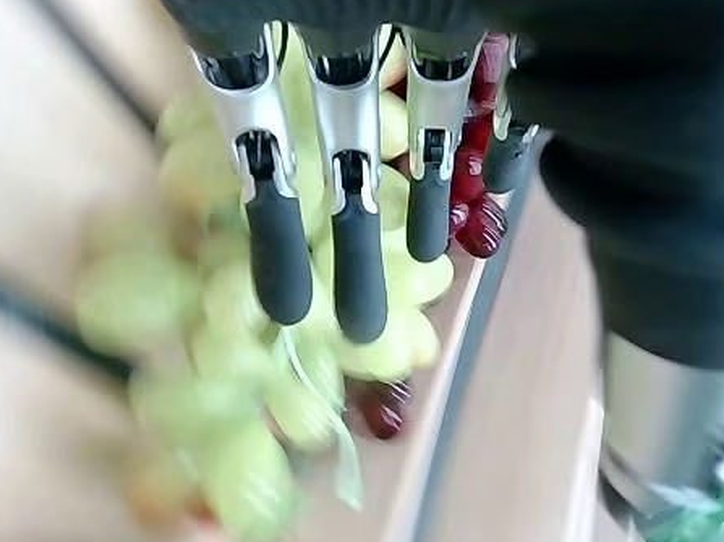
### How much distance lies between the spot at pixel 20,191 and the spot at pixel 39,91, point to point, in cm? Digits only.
3.0

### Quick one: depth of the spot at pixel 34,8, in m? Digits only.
0.166

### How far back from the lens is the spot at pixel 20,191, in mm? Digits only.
162

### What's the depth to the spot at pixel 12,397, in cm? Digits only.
15.7

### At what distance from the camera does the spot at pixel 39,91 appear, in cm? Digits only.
16.7

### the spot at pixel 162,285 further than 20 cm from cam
nope

